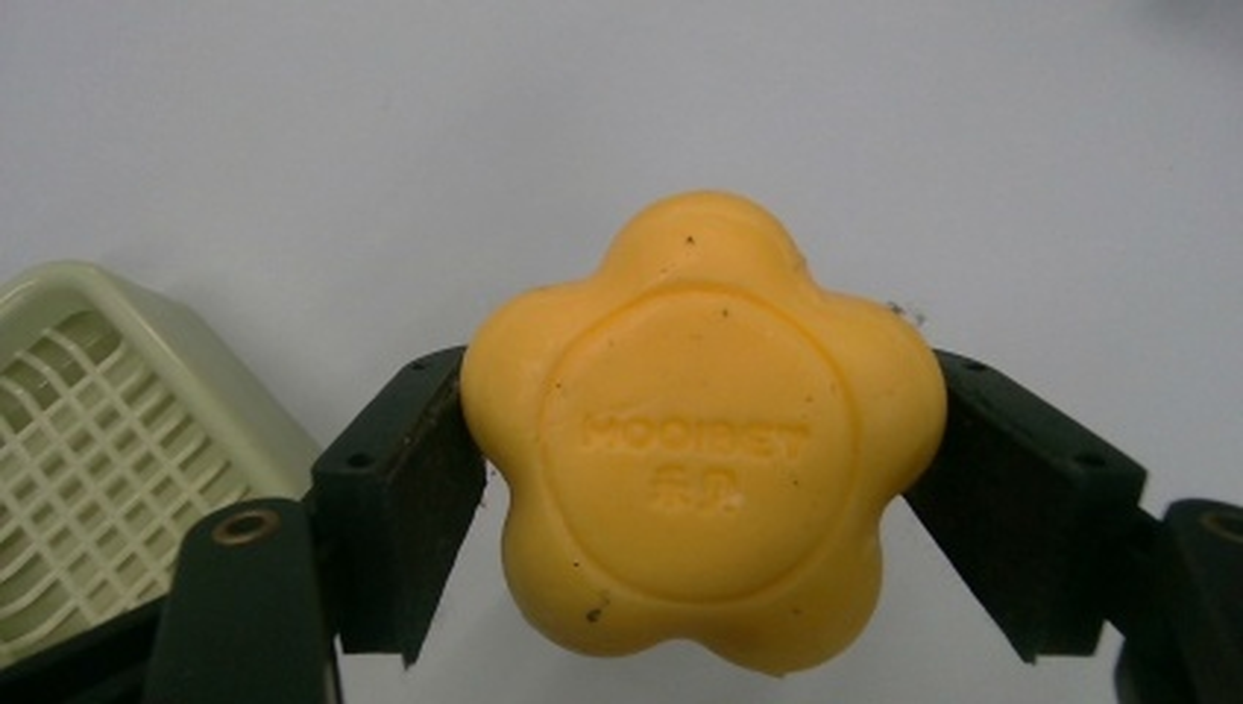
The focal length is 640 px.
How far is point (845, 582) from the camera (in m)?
0.070
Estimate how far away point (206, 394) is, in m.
0.158
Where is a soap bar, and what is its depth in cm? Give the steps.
Position in the image: (705, 400)
Opposite edges: (469, 349), (881, 511)
Apparent size = √((881 - 469)² + (511 - 349)²) = 443 px
True size ≈ 5.1 cm
Depth = focal length × true size / apparent size = 640 × 5.1 / 443 = 7.4 cm
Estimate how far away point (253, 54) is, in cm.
23.3
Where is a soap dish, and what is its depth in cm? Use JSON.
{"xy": [148, 435], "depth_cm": 17.2}
